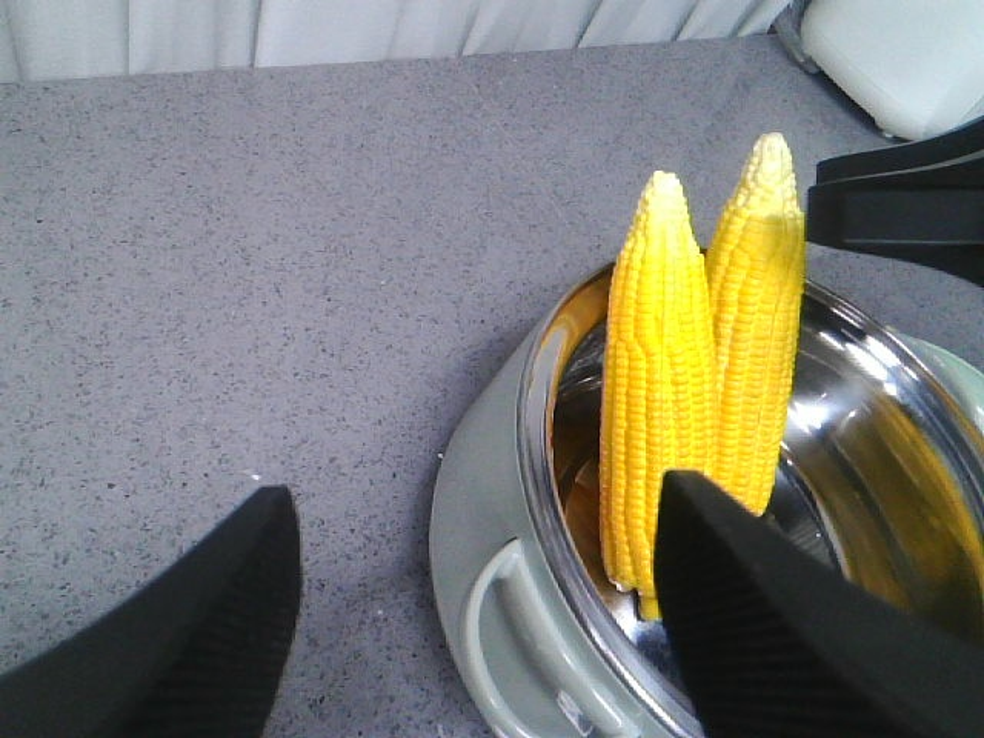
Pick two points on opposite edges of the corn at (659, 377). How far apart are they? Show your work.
Physical size ≈ 19.3 cm
Opposite edges: (649, 618), (668, 175)
Size in the image = √((668 - 649)² + (618 - 175)²) = 443 px
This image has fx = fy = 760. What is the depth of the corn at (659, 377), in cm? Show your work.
Depth = focal length × physical size / size in the image = 760 × 19.3 / 443 = 33.1 cm
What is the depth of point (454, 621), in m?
0.319
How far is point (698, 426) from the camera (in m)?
0.320
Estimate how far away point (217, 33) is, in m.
0.522
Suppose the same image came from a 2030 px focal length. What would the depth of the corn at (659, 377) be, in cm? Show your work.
Depth = focal length × physical size / size in the image = 2030 × 19.3 / 443 = 88.4 cm
